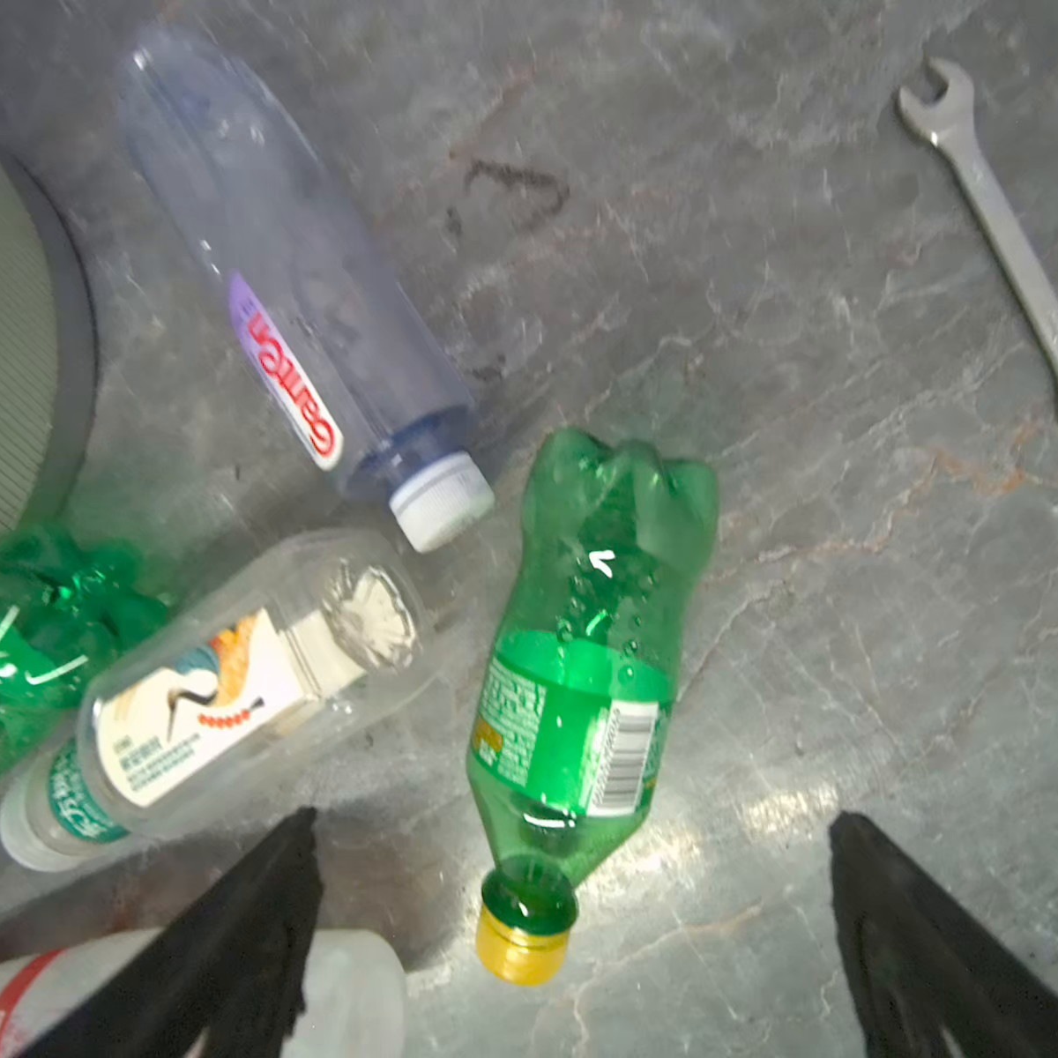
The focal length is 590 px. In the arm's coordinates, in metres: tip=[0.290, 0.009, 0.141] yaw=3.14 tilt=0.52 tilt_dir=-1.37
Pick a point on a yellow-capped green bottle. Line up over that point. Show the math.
Yellow-capped green bottle: pixel (584, 676)
Spot straight below the gripper: (616, 720)
Error right in the image: about -0.008 m
Error up in the image: about 0.011 m
Image right, in the arm's axes = (cos(yaw), sin(yaw)) = (cos(3.14), sin(3.14)) = (-1.000, 0.002)
Image up, in the arm's axes = (-sin(yaw), cos(yaw)) = (-0.002, -1.000)
Move = error right * image right + error up * image up = -0.008 * (-1.000, 0.002) + 0.011 * (-0.002, -1.000) = (0.008, -0.011) m
Goal = tip + move = (0.290, 0.009) + (0.008, -0.011) = (0.298, -0.002) m
Length of the move = sqrt(0.008^2 + (-0.011)^2) = 0.014 m
Lined up before moving (within 0.02 m)? 0.014 < 0.02, so yes
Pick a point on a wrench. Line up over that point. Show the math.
Wrench: pixel (1011, 246)
Spot straight below the gripper: (616, 720)
Error right in the image: about 0.138 m
Error up in the image: about 0.146 m
Image right, in the arm's axes = (cos(yaw), sin(yaw)) = (cos(3.14), sin(3.14)) = (-1.000, 0.002)
Image up, in the arm's axes = (-sin(yaw), cos(yaw)) = (-0.002, -1.000)
Move = error right * image right + error up * image up = 0.138 * (-1.000, 0.002) + 0.146 * (-0.002, -1.000) = (-0.138, -0.146) m
Goal = tip + move = (0.290, 0.009) + (-0.138, -0.146) = (0.152, -0.137) m
Length of the move = sqrt((-0.138)^2 + (-0.146)^2) = 0.201 m
Lined up before moving (within 0.02 m)? 0.201 >= 0.02, so no
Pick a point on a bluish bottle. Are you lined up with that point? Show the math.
Bluish bottle: pixel (293, 276)
Spot straight below the gripper: (616, 720)
Error right in the image: about -0.102 m
Error up in the image: about 0.124 m
Image right, in the arm's axes = (cos(yaw), sin(yaw)) = (cos(3.14), sin(3.14)) = (-1.000, 0.002)
Image up, in the arm's axes = (-sin(yaw), cos(yaw)) = (-0.002, -1.000)
Move = error right * image right + error up * image up = -0.102 * (-1.000, 0.002) + 0.124 * (-0.002, -1.000) = (0.102, -0.124) m
Goal = tip + move = (0.290, 0.009) + (0.102, -0.124) = (0.392, -0.115) m
Length of the move = sqrt(0.102^2 + (-0.124)^2) = 0.161 m
Lined up (within 0.02 m)? 0.161 >= 0.02, so no
